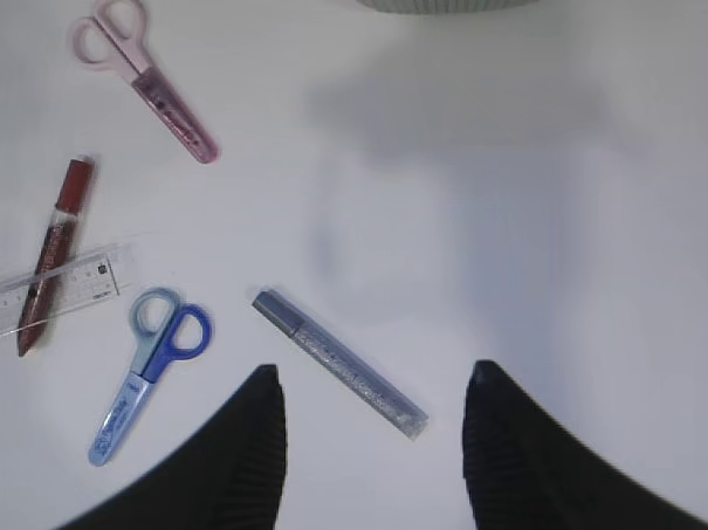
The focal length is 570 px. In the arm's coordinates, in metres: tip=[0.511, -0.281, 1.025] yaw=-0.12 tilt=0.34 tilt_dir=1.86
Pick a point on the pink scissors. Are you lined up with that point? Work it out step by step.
Pink scissors: at (129, 59)
Going straight down, the gripper lands at: (415, 256)
Error right in the picture ≈ -0.181 m
Error up in the picture ≈ 0.123 m
Picture right, in the arm's axes = (cos(yaw), sin(yaw)) = (cos(-0.12), sin(-0.12)) = (0.993, -0.120)
Picture up, in the arm's axes = (-sin(yaw), cos(yaw)) = (0.120, 0.993)
Move = error right × picture right + error up × picture up = -0.181 × (0.993, -0.120) + 0.123 × (0.120, 0.993) = (-0.165, 0.144) m
Goal = tip + move = (0.511, -0.281) + (-0.165, 0.144) = (0.346, -0.137) m
Length of the move = √((-0.165)² + 0.144²) = 0.219 m
Lined up (within 0.02 m)? 0.219 ≥ 0.02, so no
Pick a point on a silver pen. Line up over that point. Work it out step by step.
Silver pen: at (325, 350)
Going straight down, the gripper lands at: (415, 256)
Error right in the picture ≈ -0.054 m
Error up in the picture ≈ -0.057 m
Picture right, in the arm's axes = (cos(yaw), sin(yaw)) = (cos(-0.12), sin(-0.12)) = (0.993, -0.120)
Picture up, in the arm's axes = (-sin(yaw), cos(yaw)) = (0.120, 0.993)
Move = error right × picture right + error up × picture up = -0.054 × (0.993, -0.120) + (-0.057) × (0.120, 0.993) = (-0.060, -0.050) m
Goal = tip + move = (0.511, -0.281) + (-0.060, -0.050) = (0.451, -0.331) m
Length of the move = √((-0.060)² + (-0.050)²) = 0.078 m
Lined up already (within 0.02 m)? 0.078 ≥ 0.02, so no
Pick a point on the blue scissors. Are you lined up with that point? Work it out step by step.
Blue scissors: at (157, 351)
Going straight down, the gripper lands at: (415, 256)
Error right in the picture ≈ -0.163 m
Error up in the picture ≈ -0.061 m
Picture right, in the arm's axes = (cos(yaw), sin(yaw)) = (cos(-0.12), sin(-0.12)) = (0.993, -0.120)
Picture up, in the arm's axes = (-sin(yaw), cos(yaw)) = (0.120, 0.993)
Move = error right × picture right + error up × picture up = -0.163 × (0.993, -0.120) + (-0.061) × (0.120, 0.993) = (-0.169, -0.041) m
Goal = tip + move = (0.511, -0.281) + (-0.169, -0.041) = (0.342, -0.322) m
Length of the move = √((-0.169)² + (-0.041)²) = 0.174 m
Lined up (within 0.02 m)? 0.174 ≥ 0.02, so no
